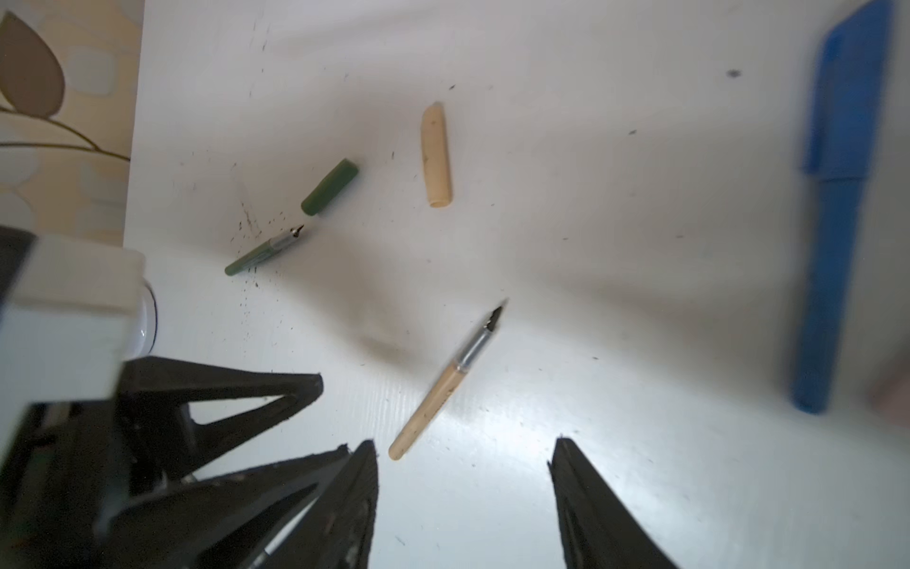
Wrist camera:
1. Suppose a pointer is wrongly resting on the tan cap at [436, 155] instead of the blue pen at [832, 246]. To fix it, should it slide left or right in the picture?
Right
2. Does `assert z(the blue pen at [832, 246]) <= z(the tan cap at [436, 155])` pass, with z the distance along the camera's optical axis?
Yes
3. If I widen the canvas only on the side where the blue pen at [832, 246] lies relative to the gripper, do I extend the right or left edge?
Right
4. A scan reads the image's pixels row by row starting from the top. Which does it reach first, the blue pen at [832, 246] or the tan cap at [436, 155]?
The tan cap
